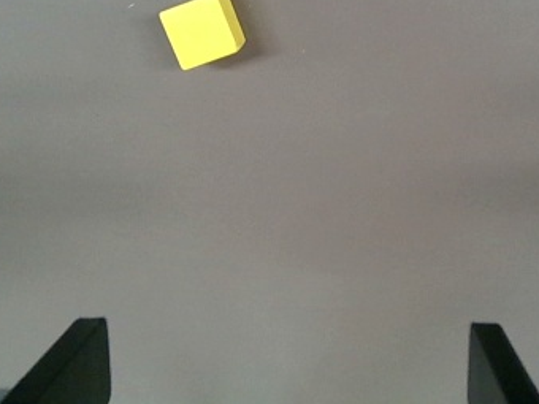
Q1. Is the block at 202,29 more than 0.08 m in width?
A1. no

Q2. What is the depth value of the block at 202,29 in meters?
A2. about 0.484 m

